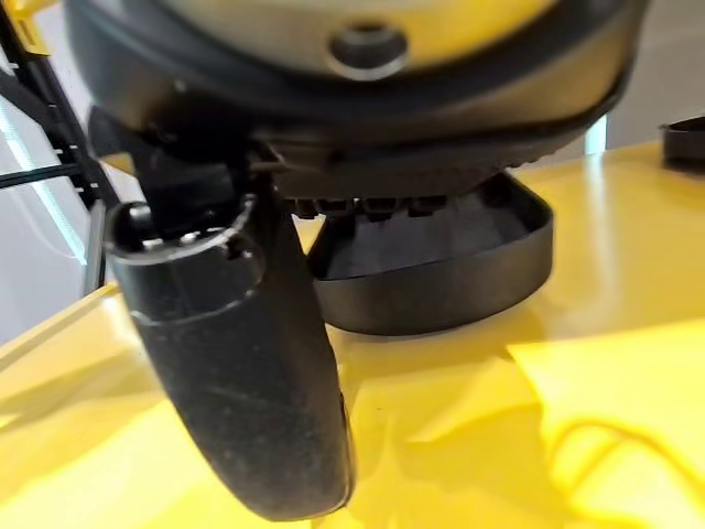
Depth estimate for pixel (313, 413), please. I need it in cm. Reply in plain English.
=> Pixel (313, 413) has a depth from the camera of 6.3 cm.
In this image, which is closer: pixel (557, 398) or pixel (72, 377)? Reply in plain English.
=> Of the two, pixel (557, 398) and pixel (72, 377), the one nearest the camera is pixel (557, 398).
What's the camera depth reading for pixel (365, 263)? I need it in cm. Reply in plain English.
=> The z-distance from the camera to pixel (365, 263) is 22.1 cm.
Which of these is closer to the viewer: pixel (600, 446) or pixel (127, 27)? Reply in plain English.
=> Between pixel (600, 446) and pixel (127, 27), the one more in the foreground is pixel (127, 27).
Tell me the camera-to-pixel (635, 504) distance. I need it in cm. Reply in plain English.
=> The range from the camera to pixel (635, 504) is 9.1 cm.
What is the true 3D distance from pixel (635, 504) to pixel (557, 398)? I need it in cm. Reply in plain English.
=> In the real scene, pixel (635, 504) and pixel (557, 398) are separated by 3.8 cm, point to point.
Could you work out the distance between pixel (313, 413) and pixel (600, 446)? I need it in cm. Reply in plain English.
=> Measured in 3D, the distance from pixel (313, 413) to pixel (600, 446) is 10.3 cm.
